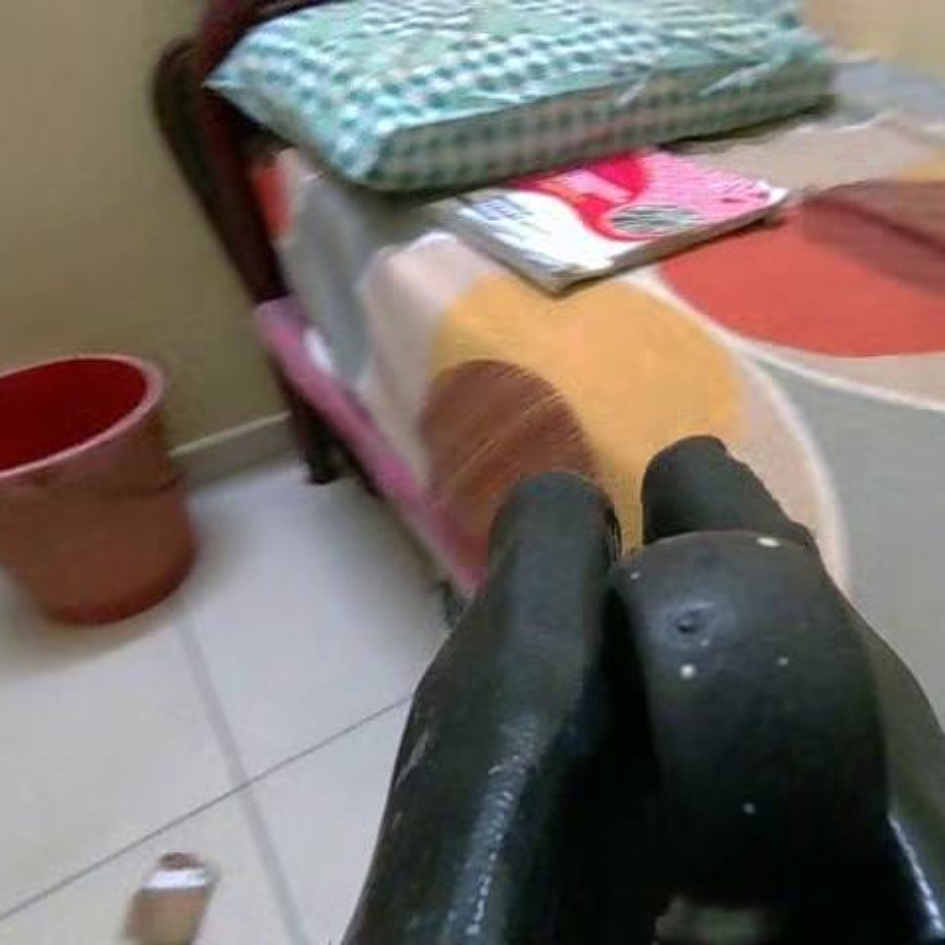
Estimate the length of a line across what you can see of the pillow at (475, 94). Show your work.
Actual size ≈ 67.9 cm
Edges: (225, 94), (823, 94)
Size in pixels = 823 - 225 = 598 px
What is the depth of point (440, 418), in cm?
65.1
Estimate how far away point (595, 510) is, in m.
0.091
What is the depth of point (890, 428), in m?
0.490
